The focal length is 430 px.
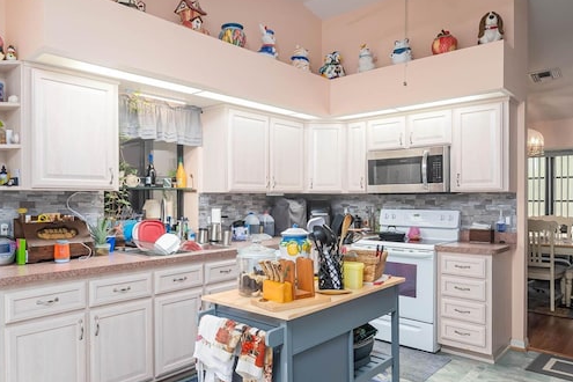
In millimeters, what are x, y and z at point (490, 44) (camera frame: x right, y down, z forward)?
(1644, -1186, 3570)

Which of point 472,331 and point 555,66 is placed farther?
point 555,66

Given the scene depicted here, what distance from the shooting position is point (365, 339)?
7.68 feet

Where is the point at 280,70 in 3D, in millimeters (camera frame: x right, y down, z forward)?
(-58, -1139, 4055)

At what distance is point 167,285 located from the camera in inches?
116

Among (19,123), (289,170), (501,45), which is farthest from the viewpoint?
(289,170)

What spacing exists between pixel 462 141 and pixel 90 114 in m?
3.12

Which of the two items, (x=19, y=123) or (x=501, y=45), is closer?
(x=19, y=123)

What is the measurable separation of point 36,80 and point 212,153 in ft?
5.34

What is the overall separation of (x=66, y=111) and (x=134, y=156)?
94 centimetres

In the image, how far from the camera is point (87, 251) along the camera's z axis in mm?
2887

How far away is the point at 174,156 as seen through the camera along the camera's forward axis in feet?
13.2

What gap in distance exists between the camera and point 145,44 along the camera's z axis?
9.64ft

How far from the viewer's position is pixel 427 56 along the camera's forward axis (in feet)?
14.1

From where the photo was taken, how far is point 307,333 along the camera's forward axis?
1.85 m

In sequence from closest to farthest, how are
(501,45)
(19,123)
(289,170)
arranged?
1. (19,123)
2. (501,45)
3. (289,170)

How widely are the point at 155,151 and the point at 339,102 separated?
1969mm

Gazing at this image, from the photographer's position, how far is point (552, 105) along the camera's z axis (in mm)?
6691

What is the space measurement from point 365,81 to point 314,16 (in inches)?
46.7

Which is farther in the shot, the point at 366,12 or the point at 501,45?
the point at 366,12

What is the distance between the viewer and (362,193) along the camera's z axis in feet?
15.9

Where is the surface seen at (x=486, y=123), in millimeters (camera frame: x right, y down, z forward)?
(1743, -591, 3845)

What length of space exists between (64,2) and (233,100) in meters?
1.54
